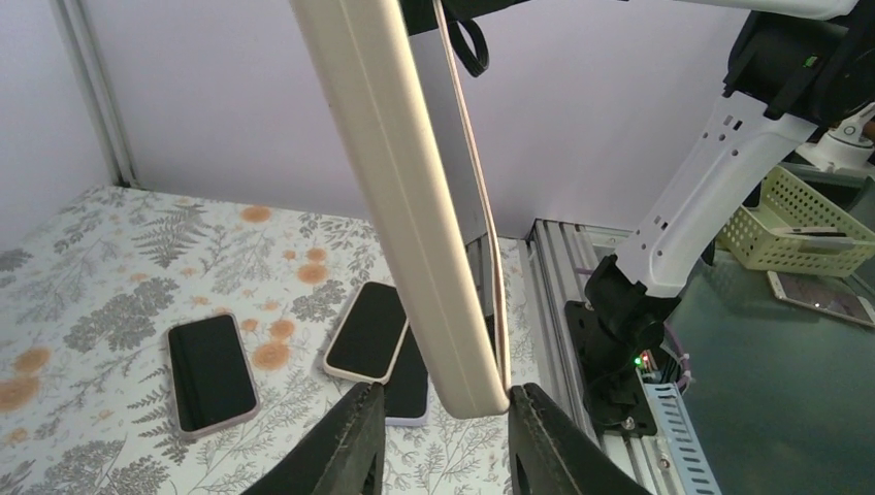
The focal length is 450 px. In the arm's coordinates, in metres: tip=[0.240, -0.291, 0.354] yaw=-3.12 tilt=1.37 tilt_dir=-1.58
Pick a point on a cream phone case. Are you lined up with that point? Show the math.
Cream phone case: pixel (359, 48)
Spot straight below the gripper: (447, 407)
Error right in the image ≈ -0.019 m
Error up in the image ≈ 0.001 m
Image right, in the arm's axes = (cos(yaw), sin(yaw)) = (cos(-3.12), sin(-3.12)) = (-1.000, -0.022)
Image up, in the arm's axes = (-sin(yaw), cos(yaw)) = (0.022, -1.000)
Move = error right × image right + error up × image up = -0.019 × (-1.000, -0.022) + 0.001 × (0.022, -1.000) = (0.019, -0.001) m
Goal = tip + move = (0.240, -0.291) + (0.019, -0.001) = (0.259, -0.292) m
Length of the move = √(0.019² + (-0.001)²) = 0.019 m
Lined up (within 0.02 m)? 0.019 < 0.02, so yes
